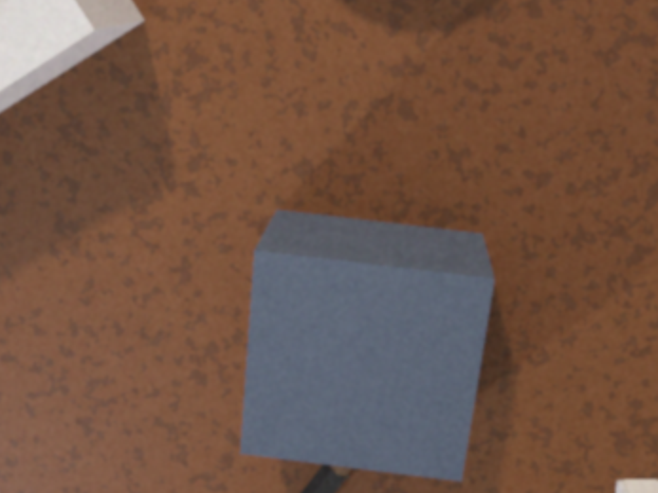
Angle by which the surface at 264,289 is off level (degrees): 0
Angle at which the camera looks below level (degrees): 70
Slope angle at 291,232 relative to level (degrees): 90
